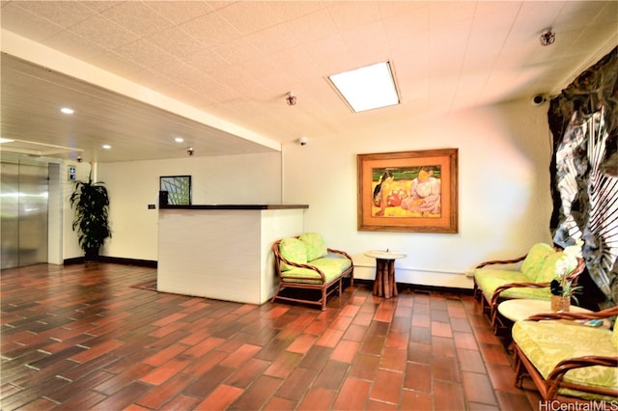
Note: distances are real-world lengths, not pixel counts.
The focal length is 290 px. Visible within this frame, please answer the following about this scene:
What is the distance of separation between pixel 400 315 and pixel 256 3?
11.5 feet

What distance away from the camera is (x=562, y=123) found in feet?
11.4

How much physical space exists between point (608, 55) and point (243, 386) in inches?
158

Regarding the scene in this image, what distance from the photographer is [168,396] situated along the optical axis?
6.67 ft

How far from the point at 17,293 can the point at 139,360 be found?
351 centimetres

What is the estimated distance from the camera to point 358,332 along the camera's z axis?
3092 mm

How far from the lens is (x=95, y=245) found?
7008 millimetres

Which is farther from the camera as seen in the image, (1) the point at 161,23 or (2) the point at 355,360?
(2) the point at 355,360

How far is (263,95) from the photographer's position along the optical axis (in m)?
3.29

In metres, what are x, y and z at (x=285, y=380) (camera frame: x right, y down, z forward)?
(-0.18, 1.35, 2.22)

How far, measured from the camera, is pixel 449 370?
235cm

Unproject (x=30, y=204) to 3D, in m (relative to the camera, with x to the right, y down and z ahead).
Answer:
(-6.29, -0.03, 6.49)

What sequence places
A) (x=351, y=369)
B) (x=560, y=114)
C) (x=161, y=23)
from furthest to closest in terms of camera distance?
(x=560, y=114) > (x=351, y=369) > (x=161, y=23)

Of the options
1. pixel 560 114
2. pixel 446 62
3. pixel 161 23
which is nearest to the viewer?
pixel 161 23

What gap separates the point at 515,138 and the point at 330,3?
3654mm

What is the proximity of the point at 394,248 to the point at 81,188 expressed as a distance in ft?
23.9

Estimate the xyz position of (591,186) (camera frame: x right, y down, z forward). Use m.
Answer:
(2.85, -0.19, 2.90)

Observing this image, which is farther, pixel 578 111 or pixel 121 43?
pixel 578 111

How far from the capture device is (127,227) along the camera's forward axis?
22.8 feet

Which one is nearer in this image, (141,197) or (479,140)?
(479,140)

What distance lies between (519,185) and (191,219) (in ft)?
15.8

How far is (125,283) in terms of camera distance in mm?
5082

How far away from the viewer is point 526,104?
410 cm
